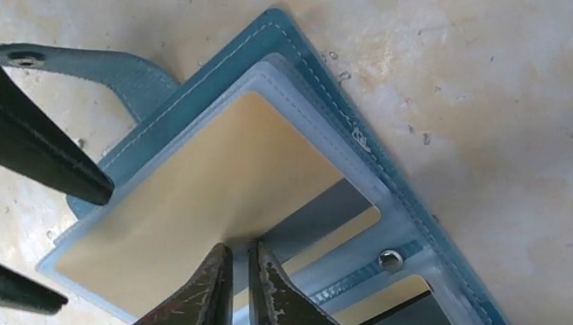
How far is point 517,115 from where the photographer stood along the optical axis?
0.431ft

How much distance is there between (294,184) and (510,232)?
0.193ft

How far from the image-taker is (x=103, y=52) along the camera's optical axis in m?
0.163

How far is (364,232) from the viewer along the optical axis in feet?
0.459

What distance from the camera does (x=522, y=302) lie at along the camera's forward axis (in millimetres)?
139

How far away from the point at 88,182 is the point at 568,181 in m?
0.120

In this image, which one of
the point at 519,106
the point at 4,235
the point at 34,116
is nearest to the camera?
the point at 34,116

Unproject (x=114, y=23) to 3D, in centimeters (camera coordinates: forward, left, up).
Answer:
(16.4, 5.7, 4.5)

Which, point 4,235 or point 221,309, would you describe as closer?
point 221,309

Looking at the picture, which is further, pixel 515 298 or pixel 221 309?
pixel 515 298

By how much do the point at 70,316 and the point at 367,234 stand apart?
130 millimetres

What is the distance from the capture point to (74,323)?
196 mm

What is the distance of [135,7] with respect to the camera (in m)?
0.161

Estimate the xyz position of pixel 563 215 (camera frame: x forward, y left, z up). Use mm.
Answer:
(132, -70, -14)

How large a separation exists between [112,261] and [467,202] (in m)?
0.102

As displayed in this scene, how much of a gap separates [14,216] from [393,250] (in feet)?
0.493

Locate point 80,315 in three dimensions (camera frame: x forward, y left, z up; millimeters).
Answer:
(194, 83, -61)

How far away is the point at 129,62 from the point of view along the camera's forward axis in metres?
0.162

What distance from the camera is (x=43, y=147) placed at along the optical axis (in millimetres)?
110

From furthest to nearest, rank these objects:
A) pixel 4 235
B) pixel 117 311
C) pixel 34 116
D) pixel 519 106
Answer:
pixel 4 235 > pixel 117 311 > pixel 519 106 > pixel 34 116

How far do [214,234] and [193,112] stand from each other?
3.7 centimetres

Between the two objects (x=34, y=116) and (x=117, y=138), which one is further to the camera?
(x=117, y=138)

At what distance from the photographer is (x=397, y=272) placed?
5.51 inches
